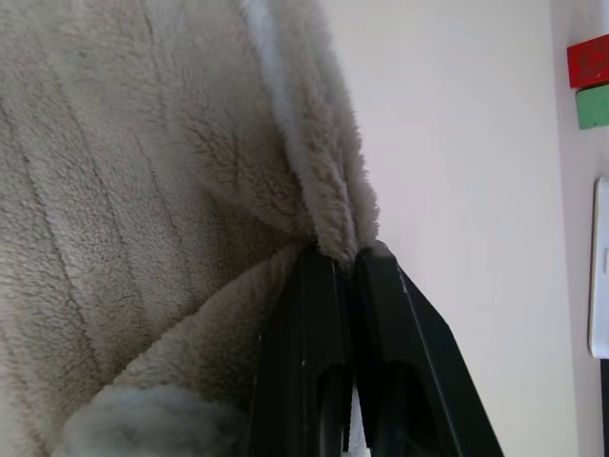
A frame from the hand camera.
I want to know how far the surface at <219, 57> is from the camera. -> ~7.9 cm
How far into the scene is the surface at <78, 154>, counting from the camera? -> ~8.1 cm
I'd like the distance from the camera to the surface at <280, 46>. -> ~7.8 cm
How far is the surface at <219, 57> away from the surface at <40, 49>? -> ~3.6 cm
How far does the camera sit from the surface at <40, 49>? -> ~7.7 cm
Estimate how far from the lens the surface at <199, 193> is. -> ~8.9 cm
